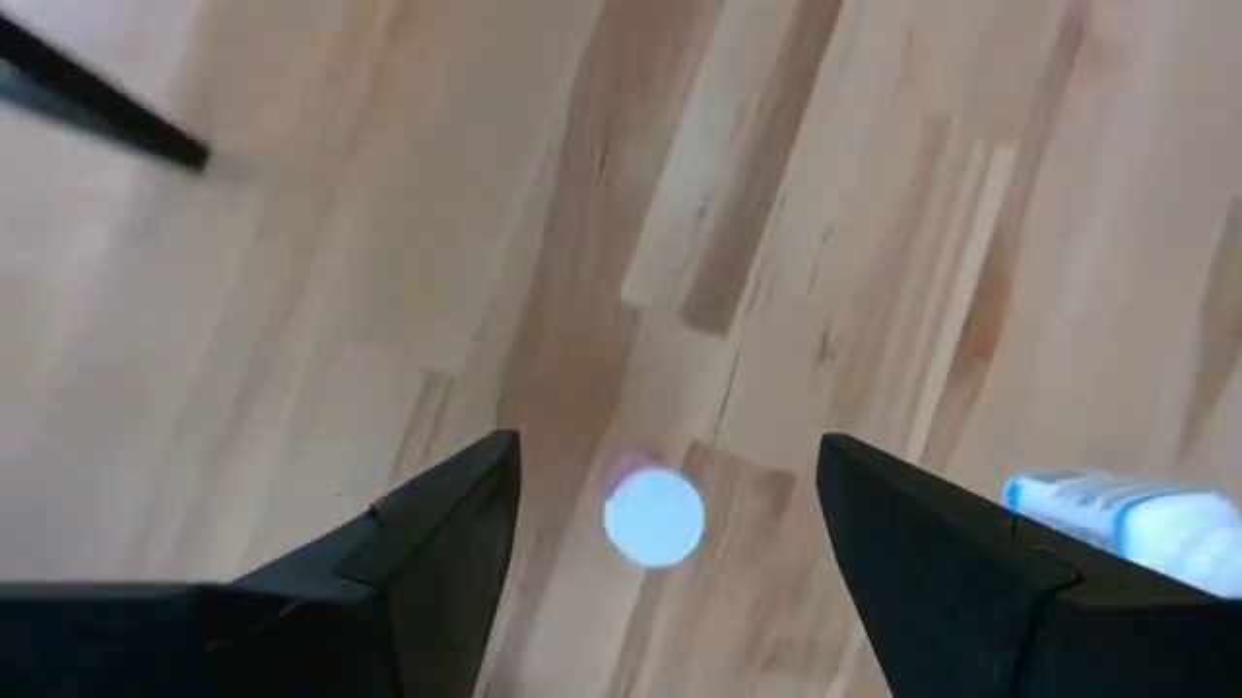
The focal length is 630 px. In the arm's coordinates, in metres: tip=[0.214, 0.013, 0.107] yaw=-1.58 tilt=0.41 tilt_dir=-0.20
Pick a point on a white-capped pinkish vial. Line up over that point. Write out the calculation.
White-capped pinkish vial: pixel (653, 514)
Going straight down, the gripper lands at: (626, 422)
Offset right in the picture: about 0.002 m
Offset up in the picture: about -0.022 m
Picture right, in the arm's axes = (cos(yaw), sin(yaw)) = (cos(-1.58), sin(-1.58)) = (-0.009, -1.000)
Picture up, in the arm's axes = (-sin(yaw), cos(yaw)) = (1.000, -0.009)
Move = offset right * picture right + offset up * picture up = 0.002 * (-0.009, -1.000) + (-0.022) * (1.000, -0.009) = (-0.022, -0.002) m
Goal = tip + move = (0.214, 0.013) + (-0.022, -0.002) = (0.192, 0.011) m
Distance to move = sqrt((-0.022)^2 + (-0.002)^2) = 0.022 m
Lined up to begin with (within 0.02 m)? 0.022 >= 0.02, so no
